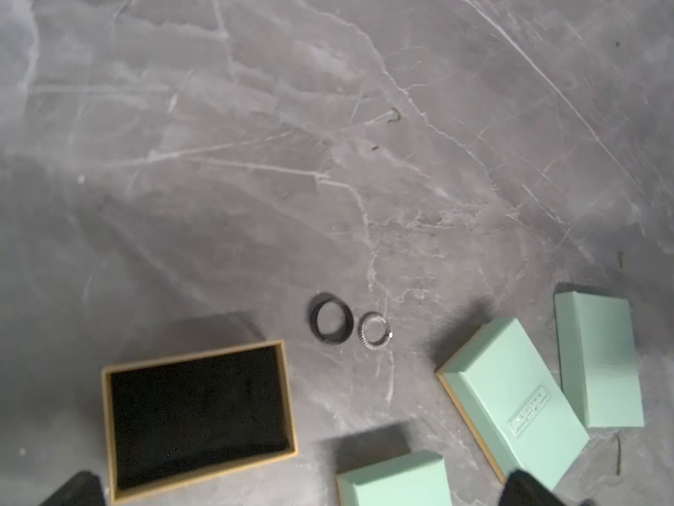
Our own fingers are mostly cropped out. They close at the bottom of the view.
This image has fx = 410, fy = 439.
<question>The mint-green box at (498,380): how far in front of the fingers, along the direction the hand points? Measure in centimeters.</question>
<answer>approx. 10.7 centimeters</answer>
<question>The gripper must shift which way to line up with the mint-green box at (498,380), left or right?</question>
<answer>right</answer>
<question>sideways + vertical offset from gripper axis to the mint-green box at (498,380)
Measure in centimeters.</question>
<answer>right 10.1 centimeters; down 6.6 centimeters</answer>
